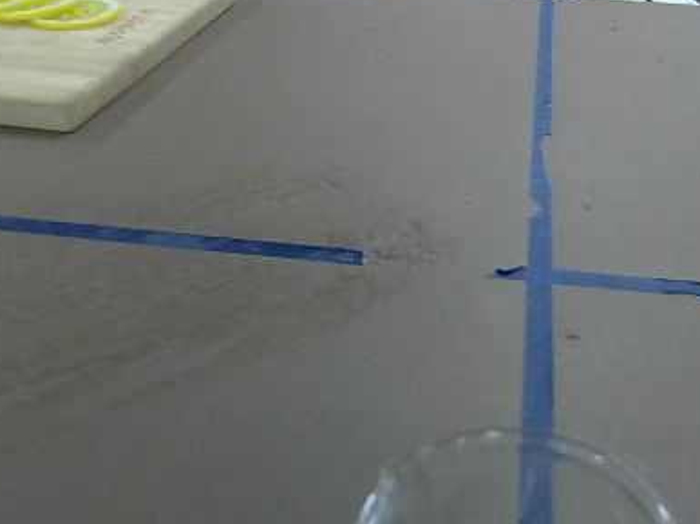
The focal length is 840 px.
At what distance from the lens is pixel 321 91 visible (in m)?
0.484

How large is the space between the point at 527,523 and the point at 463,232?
0.511 feet

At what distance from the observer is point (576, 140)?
0.430 meters

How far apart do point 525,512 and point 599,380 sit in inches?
2.70

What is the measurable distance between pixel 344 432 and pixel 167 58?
339mm

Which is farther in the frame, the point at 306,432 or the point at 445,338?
the point at 445,338

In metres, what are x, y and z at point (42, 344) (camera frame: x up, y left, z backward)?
(-0.027, 0.104, -0.299)

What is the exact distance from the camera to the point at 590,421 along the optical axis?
0.260m

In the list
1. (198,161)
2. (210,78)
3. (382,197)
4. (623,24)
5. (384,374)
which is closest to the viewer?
(384,374)

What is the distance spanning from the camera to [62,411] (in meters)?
0.272

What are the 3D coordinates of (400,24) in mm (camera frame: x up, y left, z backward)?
(170, -36, -588)

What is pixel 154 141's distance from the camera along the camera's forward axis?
0.430 metres

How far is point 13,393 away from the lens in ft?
0.918

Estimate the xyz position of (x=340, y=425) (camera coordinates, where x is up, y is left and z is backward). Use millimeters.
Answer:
(-50, 2, -263)

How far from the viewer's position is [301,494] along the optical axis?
9.51 inches

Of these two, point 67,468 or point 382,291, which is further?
point 382,291

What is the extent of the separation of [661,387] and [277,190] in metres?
0.192

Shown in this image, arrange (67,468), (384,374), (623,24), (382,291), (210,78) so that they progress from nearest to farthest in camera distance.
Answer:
(67,468)
(384,374)
(382,291)
(210,78)
(623,24)

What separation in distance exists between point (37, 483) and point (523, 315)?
167 mm

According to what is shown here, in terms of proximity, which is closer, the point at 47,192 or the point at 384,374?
the point at 384,374

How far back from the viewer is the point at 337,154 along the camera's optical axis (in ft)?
1.369

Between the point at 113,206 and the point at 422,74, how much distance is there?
215 mm

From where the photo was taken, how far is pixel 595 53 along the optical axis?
21.26 inches
